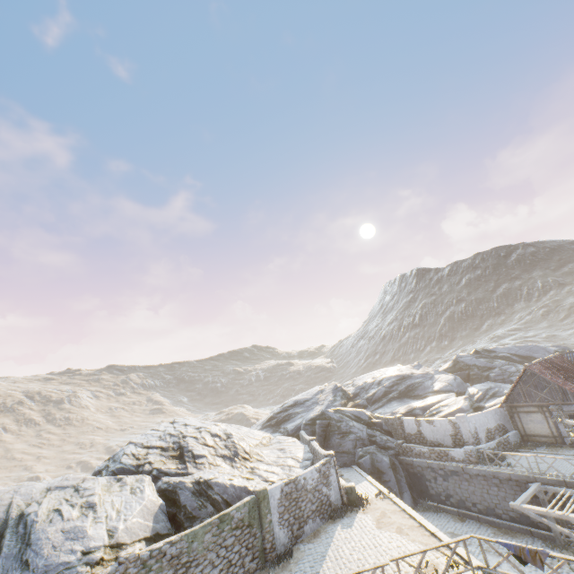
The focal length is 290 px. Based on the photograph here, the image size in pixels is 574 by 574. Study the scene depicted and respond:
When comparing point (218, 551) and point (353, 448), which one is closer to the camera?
point (218, 551)

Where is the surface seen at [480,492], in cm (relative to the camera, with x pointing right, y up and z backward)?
(1361, -1449, -2020)

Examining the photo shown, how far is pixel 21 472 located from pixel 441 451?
9985cm

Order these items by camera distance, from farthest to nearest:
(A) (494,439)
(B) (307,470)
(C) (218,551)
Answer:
(A) (494,439) > (B) (307,470) > (C) (218,551)

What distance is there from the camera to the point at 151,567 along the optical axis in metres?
11.3

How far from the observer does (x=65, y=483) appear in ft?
50.9

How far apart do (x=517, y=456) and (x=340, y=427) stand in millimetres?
13727

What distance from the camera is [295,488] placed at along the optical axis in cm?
1662

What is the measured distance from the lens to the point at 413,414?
100 feet

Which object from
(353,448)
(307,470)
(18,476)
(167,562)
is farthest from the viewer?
(18,476)

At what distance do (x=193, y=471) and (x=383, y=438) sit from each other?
17708 mm

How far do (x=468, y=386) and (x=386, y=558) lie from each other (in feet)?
102

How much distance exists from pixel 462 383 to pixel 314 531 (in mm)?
29563

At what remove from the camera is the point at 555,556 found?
968cm

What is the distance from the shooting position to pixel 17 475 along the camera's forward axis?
70.9 metres

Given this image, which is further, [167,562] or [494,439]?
[494,439]

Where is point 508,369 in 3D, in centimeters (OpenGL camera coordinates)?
(2906, -1090, -3772)

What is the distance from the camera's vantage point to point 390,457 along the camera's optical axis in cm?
2575

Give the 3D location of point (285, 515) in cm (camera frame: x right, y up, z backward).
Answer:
(-7, -1246, -1566)

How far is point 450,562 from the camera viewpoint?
11.9 m

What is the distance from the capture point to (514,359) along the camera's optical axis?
3938 centimetres

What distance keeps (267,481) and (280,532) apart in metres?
4.80
